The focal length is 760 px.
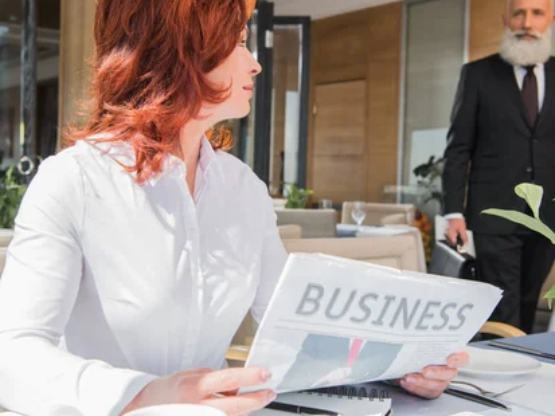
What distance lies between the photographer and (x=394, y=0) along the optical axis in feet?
24.5

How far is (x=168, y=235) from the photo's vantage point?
105cm

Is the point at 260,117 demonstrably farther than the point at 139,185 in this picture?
Yes

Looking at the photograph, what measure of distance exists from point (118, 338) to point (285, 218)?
3.22 m

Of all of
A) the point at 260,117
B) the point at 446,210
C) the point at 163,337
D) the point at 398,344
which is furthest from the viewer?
the point at 260,117

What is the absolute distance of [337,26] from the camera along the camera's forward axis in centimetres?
813

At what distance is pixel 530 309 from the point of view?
2.71 meters

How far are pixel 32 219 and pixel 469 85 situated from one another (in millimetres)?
2107

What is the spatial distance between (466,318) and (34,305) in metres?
0.50

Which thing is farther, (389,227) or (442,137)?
(442,137)

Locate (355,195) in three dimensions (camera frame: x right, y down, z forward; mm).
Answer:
(830, -136, 8071)

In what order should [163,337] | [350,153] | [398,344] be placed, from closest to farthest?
[398,344], [163,337], [350,153]

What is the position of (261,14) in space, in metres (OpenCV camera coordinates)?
(-0.13, -1.62, 6.28)

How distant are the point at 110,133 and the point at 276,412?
1.60 feet

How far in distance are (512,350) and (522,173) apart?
1.54 metres

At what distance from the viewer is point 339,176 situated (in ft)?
27.2

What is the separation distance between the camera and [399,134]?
7569mm

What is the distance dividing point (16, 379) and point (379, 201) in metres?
6.99

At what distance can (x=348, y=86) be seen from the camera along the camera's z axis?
8115 mm

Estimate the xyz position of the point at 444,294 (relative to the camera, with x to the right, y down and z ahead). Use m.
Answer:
(0.18, 0.10, 0.84)

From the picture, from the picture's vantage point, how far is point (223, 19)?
110cm

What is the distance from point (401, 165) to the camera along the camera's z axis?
24.8 feet

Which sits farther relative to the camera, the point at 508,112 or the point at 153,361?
the point at 508,112
